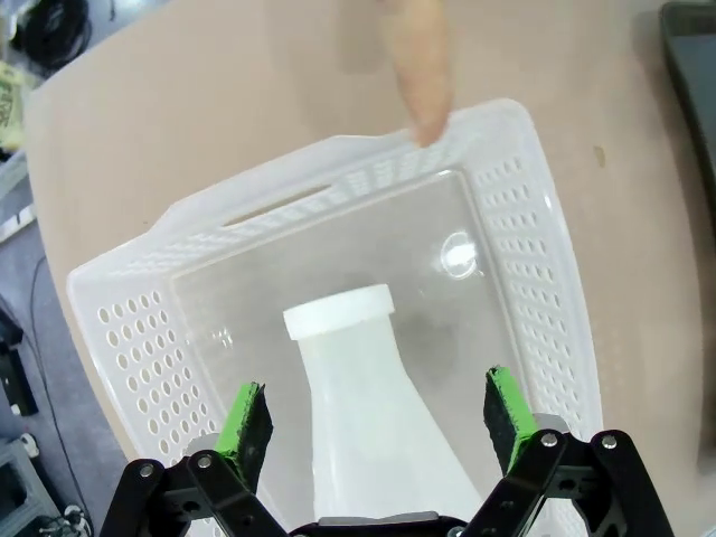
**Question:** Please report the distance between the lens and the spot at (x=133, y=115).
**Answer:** I'd estimate 215 mm.

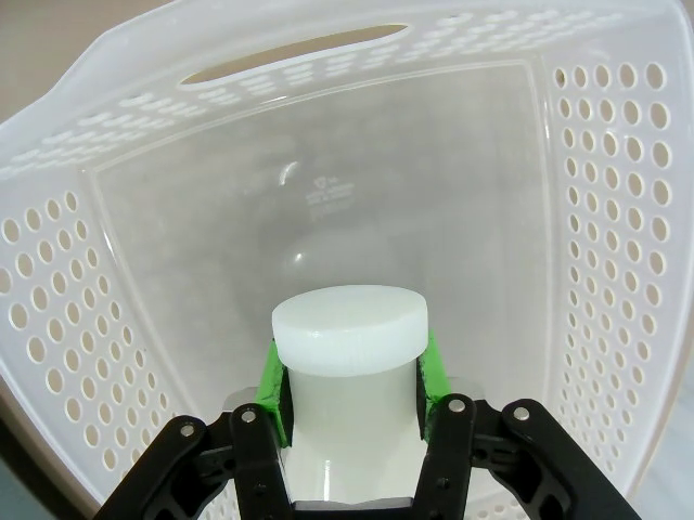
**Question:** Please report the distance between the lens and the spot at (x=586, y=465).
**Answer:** I'd estimate 71 mm.

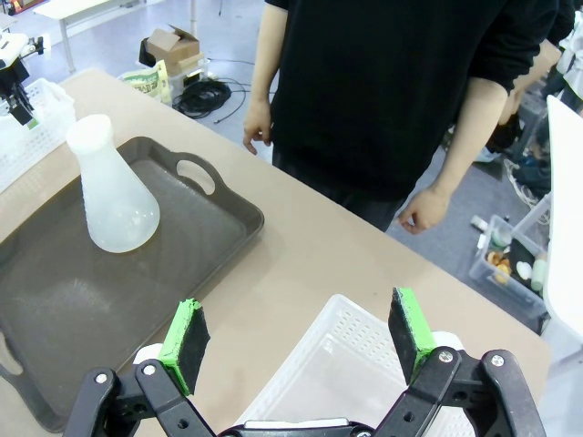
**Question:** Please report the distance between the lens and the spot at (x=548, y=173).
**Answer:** I'd estimate 1635 mm.

